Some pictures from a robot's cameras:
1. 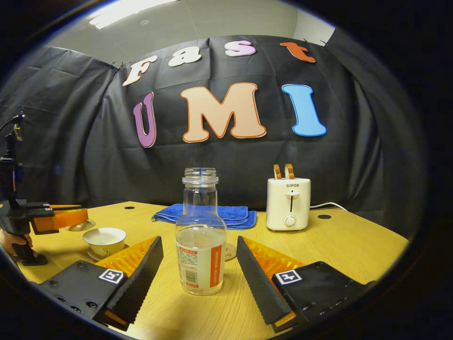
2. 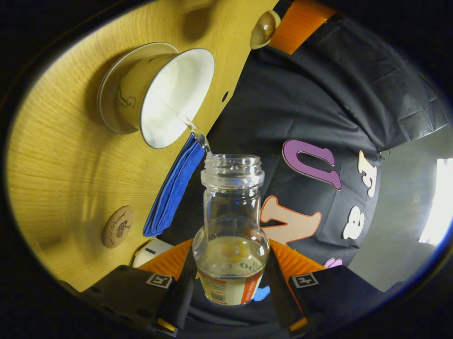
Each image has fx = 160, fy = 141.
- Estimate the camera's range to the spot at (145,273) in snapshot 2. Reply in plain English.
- It's about 2.4 inches away.
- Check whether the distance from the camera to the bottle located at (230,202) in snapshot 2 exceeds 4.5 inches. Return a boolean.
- False
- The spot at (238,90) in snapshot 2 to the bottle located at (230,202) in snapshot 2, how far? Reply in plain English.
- roughly 30.0 inches
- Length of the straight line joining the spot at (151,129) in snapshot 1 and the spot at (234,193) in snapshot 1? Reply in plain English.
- I'd say 22.2 inches.
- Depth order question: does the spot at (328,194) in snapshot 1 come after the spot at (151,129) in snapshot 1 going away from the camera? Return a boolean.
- False
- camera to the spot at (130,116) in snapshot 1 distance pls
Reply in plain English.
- The depth is 28.8 inches.
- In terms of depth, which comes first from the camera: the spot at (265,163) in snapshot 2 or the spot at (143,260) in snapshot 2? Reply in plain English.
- Going with the spot at (143,260) in snapshot 2.
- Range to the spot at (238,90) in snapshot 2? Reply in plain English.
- I'd say 26.6 inches.
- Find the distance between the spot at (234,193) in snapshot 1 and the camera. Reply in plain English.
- Depth: 25.3 inches.
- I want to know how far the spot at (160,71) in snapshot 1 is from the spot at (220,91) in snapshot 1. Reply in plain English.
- Straight line: 19.5 inches.
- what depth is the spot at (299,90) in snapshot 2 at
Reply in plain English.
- I'd estimate 24.6 inches.
